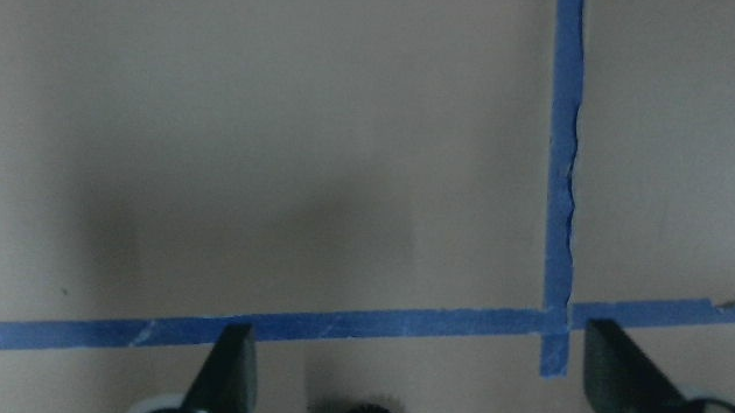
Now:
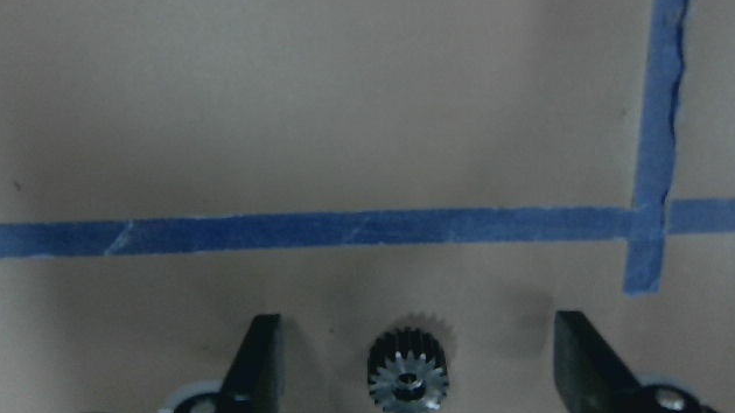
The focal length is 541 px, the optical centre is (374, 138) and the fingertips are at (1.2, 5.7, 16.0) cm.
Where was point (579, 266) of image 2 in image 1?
[504, 355]
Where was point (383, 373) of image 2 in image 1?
out of view
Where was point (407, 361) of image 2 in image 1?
out of view
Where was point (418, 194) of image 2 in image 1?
[378, 298]
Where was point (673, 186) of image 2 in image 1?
[573, 292]
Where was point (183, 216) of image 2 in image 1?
[194, 315]
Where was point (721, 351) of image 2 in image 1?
out of view
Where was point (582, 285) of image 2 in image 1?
[508, 370]
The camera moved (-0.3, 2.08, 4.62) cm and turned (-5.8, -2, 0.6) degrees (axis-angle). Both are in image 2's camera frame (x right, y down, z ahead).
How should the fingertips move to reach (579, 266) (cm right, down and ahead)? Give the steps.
Same point in image 1: (504, 355)
Lens distortion: small
With the camera's turn undone = (504, 355) rotated by (5.8, 2, -0.6) degrees = (521, 294)
Shift in x = 521 - 579 = -58 px
Pixels from centre = 521 - 374 = 147 px
Depth = (focal length · move right - pixels from centre · move ahead) / shift = (541 · (-0.3) - 147 · 4.62) / (-58) = (-162.3 - 679.14) / (-58) = -841.44 / (-58) = 14.5 cm
Right of the camera = (x - centre x) · depth / focal length = (579 - 374) · 14.5 / 541 = 5.5 cm
Down from the camera = (y - centre y) · depth / focal length = (266 - 138) · 14.5 / 541 = 3.4 cm
Offset = (right, down, depth) - fingertips = (5.5, 3.4, 14.5) - (1.2, 5.7, 16.0) = (4.3, -2.3, -1.5) cm
Between the fingers? no
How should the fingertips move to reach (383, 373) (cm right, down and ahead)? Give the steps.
Same point in image 1: out of view, so can't triangulate
Depth ≈ 14.8 cm
Right of the camera = (x - centre x) · depth / focal length = (383 - 374) · 14.8 / 541 = 0.2 cm
Down from the camera = (y - centre y) · depth / focal length = (373 - 138) · 14.8 / 541 = 6.4 cm
Offset = (right, down, depth) - fingertips = (0.2, 6.4, 14.8) - (1.2, 5.7, 16.0) = (-1.0, 0.7, -1.2) cm
Between the fingers? yes
